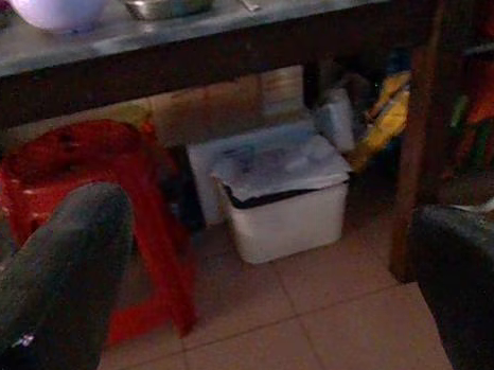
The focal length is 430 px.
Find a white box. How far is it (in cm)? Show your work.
Pixel: (266, 233)
Edge pixels: (231, 226), (343, 222)
Span in pixels = sqrt((343 - 231)^2 + (226 - 222)^2) = 112 px
Real span ≈ 30.1 cm
Distance from the camera = focal length * real span / span in pixels = 430 * 30.1 / 112 = 115.6 cm
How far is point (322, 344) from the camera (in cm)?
97.1
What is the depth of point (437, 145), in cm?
85.7
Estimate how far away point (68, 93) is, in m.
0.603
